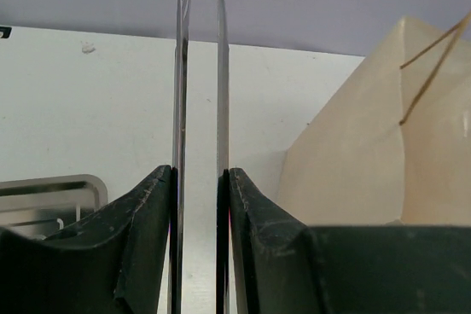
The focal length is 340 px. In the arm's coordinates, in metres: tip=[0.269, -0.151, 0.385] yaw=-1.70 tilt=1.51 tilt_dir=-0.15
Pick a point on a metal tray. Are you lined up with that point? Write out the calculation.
Metal tray: pixel (33, 206)
Going straight down, the gripper lands at: (147, 309)
Offset right in the image ≈ -0.180 m
Offset up in the image ≈ 0.129 m
Image right, in the arm's axes = (cos(yaw), sin(yaw)) = (cos(-1.70), sin(-1.70)) = (-0.129, -0.992)
Image up, in the arm's axes = (-sin(yaw), cos(yaw)) = (0.992, -0.129)
Move = offset right · image right + offset up · image up = -0.180 · (-0.129, -0.992) + 0.129 · (0.992, -0.129) = (0.151, 0.162) m
Target = tip + move = (0.269, -0.151) + (0.151, 0.162) = (0.420, 0.011) m
Distance to move = √(0.151² + 0.162²) = 0.221 m
Lined up (within 0.02 m)? 0.221 ≥ 0.02, so no
